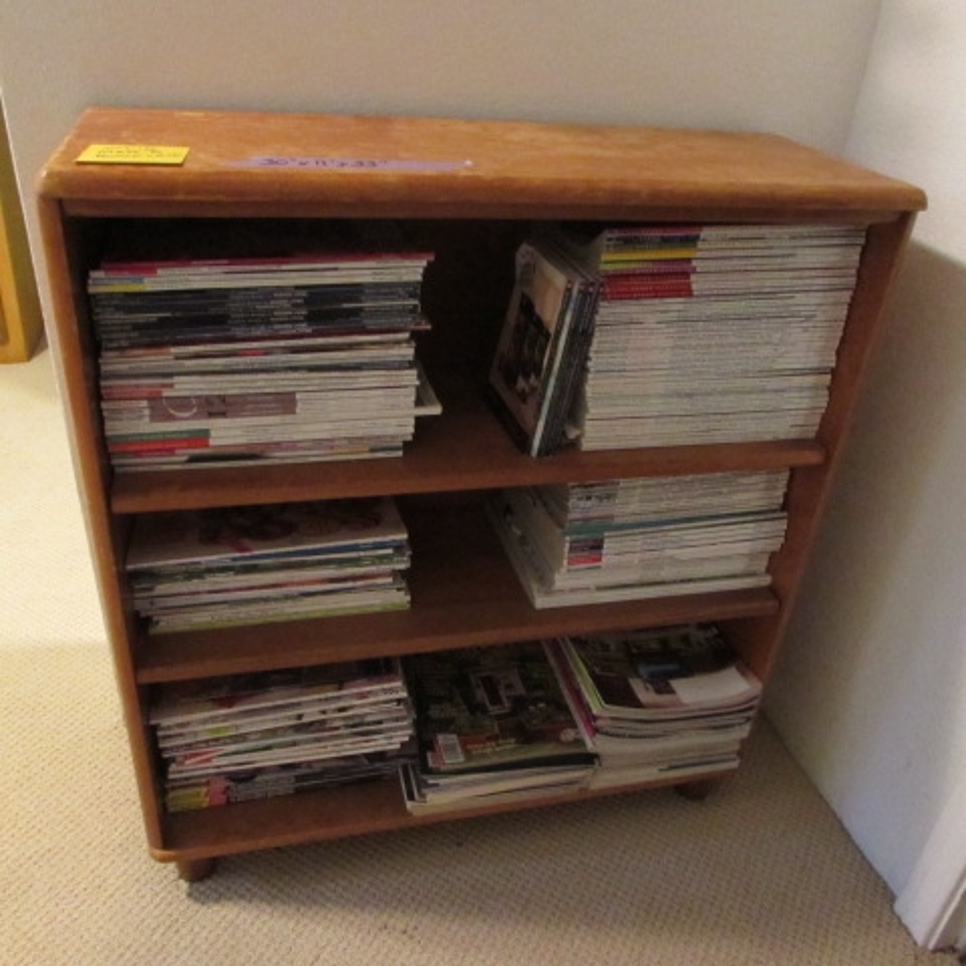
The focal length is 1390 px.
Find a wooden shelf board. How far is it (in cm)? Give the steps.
Position in the image: (443, 465)
Endpoints: (111, 496), (818, 447)
Apparent span = sqrt((818 - 111)**2 + (496 - 447)**2) = 709 px
Real span ~ 69.3 cm
Distance from the camera = focal length * real span / apparent span = 1390 * 69.3 / 709 = 135.9 cm
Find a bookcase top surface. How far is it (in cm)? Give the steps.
Position in the image: (447, 170)
Endpoints: (49, 164), (924, 200)
Apparent span = sqrt((924 - 49)**2 + (200 - 164)**2) = 876 px
Real span ~ 78.7 cm
Distance from the camera = focal length * real span / apparent span = 1390 * 78.7 / 876 = 124.9 cm
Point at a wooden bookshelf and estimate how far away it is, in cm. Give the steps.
Position in the image: (467, 435)
Endpoints: (99, 568), (830, 157)
Apparent span = sqrt((830 - 99)**2 + (568 - 157)**2) = 839 px
Real span ~ 80.3 cm
Distance from the camera = focal length * real span / apparent span = 1390 * 80.3 / 839 = 133.0 cm
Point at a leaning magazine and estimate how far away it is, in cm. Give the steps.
Position in the image: (542, 347)
Endpoints: (530, 453), (554, 248)
Apparent span = sqrt((554 - 530)**2 + (453 - 248)**2) = 206 px
Real span ~ 20.4 cm
Distance from the camera = focal length * real span / apparent span = 1390 * 20.4 / 206 = 137.7 cm
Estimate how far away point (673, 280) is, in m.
1.336
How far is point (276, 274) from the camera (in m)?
1.244
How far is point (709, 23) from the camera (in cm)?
146.1
